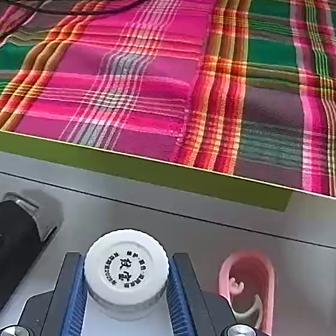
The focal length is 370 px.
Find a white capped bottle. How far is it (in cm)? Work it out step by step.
Position in the image: (125, 271)
Edges: (84, 262), (168, 277)
Span in the image = sqrt((168 - 84)^2 + (277 - 262)^2) = 85 px
Real span: about 2.7 cm
Distance = focal length * real span / span in the image = 370 * 2.7 / 85 = 11.8 cm
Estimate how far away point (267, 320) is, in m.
0.117
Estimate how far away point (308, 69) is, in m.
0.228
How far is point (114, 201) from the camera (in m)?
0.176
